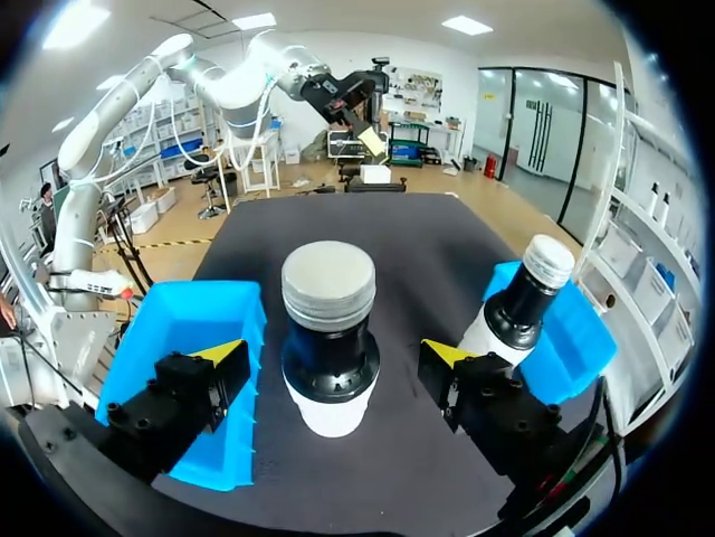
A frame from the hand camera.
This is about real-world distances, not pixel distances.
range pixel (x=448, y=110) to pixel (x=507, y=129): 1.26 metres
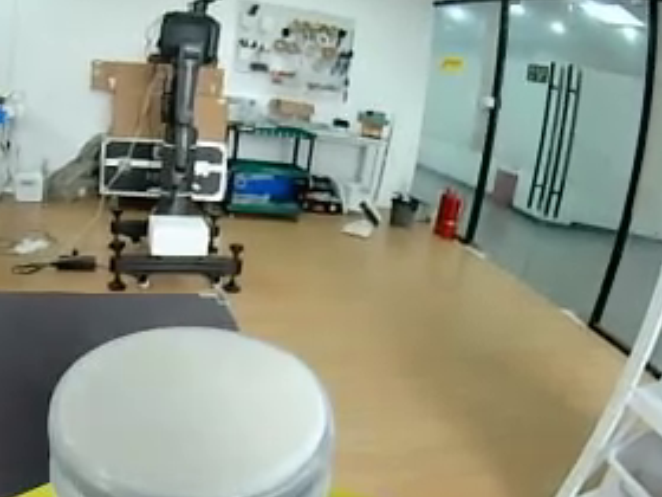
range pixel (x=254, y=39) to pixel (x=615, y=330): 3.70 metres
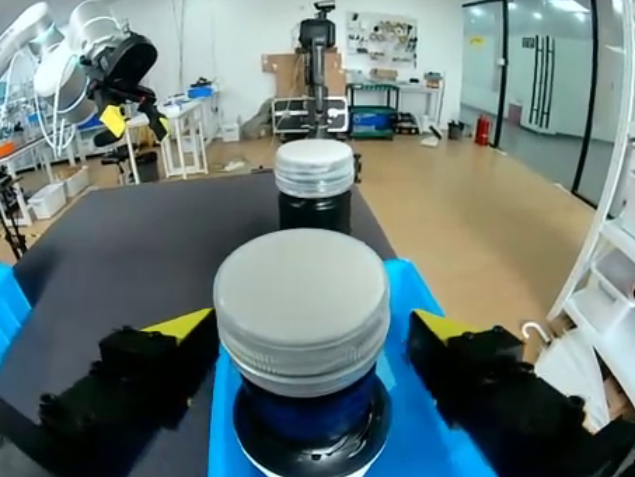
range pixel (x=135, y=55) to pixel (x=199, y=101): 2.38 metres
